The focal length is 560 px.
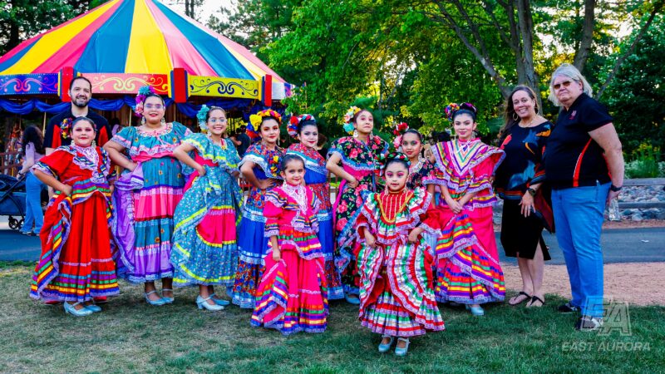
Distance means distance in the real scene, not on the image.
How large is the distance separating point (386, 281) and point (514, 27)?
9.09 meters

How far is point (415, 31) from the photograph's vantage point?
12.0 metres

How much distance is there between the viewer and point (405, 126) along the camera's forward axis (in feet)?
18.2

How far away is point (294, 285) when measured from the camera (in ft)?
15.0

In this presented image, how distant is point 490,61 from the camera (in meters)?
12.4

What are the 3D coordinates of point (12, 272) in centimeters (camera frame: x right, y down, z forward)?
(-409, 109, 715)

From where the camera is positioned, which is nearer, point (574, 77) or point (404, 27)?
point (574, 77)

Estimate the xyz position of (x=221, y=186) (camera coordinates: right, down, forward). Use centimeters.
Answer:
(-104, 0, 524)

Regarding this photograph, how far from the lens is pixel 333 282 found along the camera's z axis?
5.45 metres

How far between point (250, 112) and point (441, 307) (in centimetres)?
898

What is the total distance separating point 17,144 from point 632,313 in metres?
15.7

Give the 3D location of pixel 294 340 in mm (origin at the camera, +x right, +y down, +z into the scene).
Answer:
(-293, 1186, 4324)

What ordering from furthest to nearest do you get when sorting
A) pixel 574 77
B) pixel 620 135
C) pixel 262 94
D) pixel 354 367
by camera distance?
1. pixel 620 135
2. pixel 262 94
3. pixel 574 77
4. pixel 354 367

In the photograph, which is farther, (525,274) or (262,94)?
(262,94)

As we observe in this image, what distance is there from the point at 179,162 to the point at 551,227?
354 centimetres

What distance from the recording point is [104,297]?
5648 mm

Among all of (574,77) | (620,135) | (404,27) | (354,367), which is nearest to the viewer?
(354,367)

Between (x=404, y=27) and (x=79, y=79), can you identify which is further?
(x=404, y=27)

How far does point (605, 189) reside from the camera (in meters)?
4.43

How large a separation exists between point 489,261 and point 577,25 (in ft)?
51.8

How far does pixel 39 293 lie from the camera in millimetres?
4992

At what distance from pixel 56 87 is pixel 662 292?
11406mm

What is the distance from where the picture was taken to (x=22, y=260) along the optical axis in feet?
26.1
